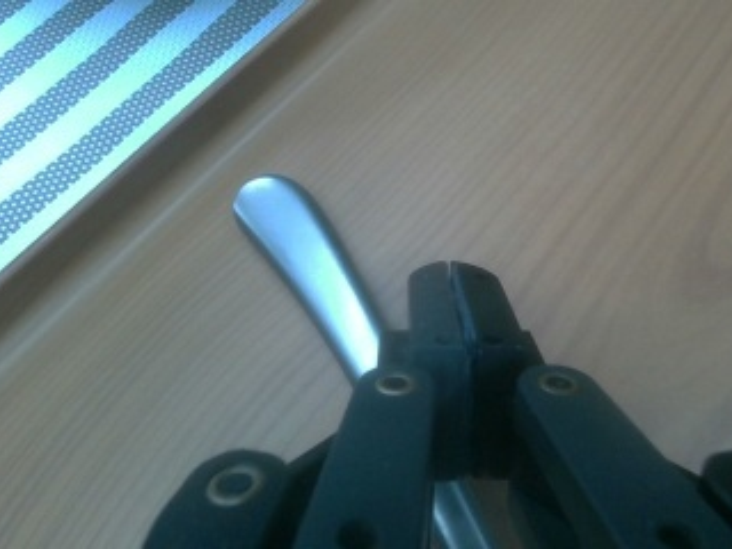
* **estimated depth of the point at (x=42, y=181):** 14 cm
* **foreground pick, the point at (x=598, y=53) vs the point at (x=714, y=289):** the point at (x=714, y=289)
* **measured depth of the point at (x=666, y=181):** 12 cm
* **estimated depth of the point at (x=360, y=191):** 13 cm
* **the point at (x=115, y=245) z distance from camera:** 13 cm
* **depth to the point at (x=296, y=136):** 13 cm
